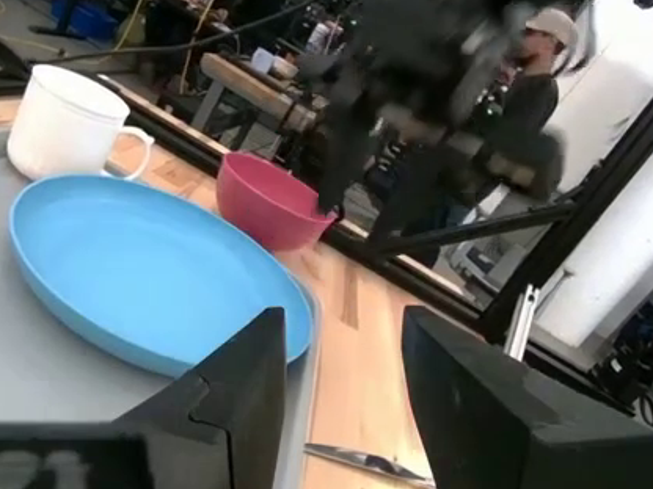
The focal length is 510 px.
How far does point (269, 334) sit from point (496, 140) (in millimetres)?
241

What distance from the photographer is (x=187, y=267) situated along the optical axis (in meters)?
0.45

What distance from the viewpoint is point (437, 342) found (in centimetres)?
8.7

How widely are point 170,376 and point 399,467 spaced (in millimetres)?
179

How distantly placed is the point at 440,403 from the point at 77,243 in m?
0.37

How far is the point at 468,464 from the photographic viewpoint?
0.08m

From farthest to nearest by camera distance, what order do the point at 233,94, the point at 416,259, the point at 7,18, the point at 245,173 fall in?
the point at 7,18 → the point at 233,94 → the point at 416,259 → the point at 245,173

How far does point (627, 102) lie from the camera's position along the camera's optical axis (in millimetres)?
3077

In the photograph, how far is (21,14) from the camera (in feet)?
12.21

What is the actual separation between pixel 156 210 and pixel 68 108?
11.9 cm

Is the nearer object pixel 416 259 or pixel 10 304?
pixel 10 304

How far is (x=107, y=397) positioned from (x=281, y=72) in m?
2.12

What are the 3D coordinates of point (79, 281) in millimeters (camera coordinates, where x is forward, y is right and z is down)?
(357, -178, 27)

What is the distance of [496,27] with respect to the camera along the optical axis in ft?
0.89

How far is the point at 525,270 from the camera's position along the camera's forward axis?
2.514ft

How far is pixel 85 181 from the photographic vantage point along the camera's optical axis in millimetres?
434

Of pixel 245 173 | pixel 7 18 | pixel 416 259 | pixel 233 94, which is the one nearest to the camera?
pixel 245 173

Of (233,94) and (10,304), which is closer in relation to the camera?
(10,304)

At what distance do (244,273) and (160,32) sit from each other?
379.8cm

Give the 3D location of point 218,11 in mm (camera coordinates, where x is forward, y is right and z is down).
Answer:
(3629, -782, -1691)

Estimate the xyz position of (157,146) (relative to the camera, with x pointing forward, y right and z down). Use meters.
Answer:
(0.722, -0.244, -0.142)

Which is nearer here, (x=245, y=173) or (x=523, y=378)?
(x=523, y=378)

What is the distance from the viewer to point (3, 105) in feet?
1.82
